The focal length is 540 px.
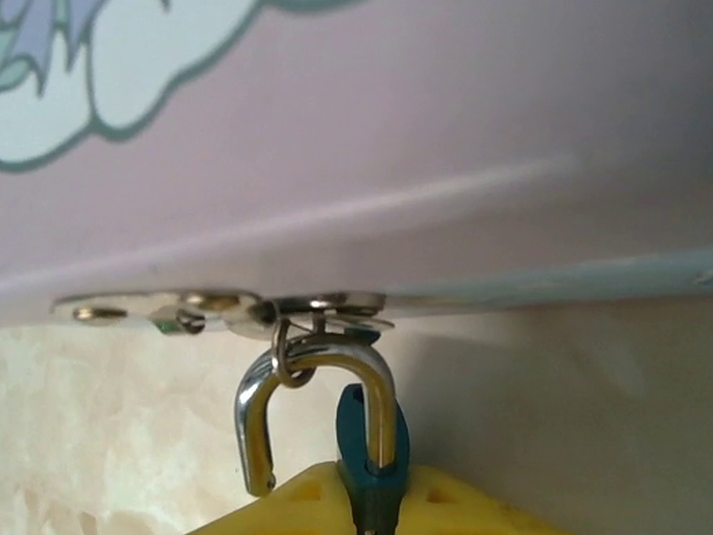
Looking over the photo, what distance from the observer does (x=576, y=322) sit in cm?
8.8

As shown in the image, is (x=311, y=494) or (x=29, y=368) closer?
(x=311, y=494)

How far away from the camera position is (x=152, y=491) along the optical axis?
145 millimetres

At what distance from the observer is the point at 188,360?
14.4cm

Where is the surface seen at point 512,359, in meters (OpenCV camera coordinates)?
(0.028, 0.016, 0.094)

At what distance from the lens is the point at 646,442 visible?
3.12 inches

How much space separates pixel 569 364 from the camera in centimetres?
8.8

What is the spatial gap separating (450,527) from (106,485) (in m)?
0.13

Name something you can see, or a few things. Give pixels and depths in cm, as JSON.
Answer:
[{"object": "padlock", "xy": [372, 459], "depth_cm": 8.1}]

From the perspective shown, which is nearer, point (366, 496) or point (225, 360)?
point (366, 496)

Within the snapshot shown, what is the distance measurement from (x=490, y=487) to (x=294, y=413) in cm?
4.7

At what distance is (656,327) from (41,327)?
193 mm

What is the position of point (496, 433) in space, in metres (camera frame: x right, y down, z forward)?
(0.025, 0.029, 0.093)

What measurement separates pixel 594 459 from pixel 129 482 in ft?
0.42

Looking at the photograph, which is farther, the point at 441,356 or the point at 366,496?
the point at 441,356

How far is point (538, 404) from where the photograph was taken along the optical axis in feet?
0.29

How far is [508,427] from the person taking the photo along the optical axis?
0.302 ft

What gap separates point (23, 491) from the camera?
185mm
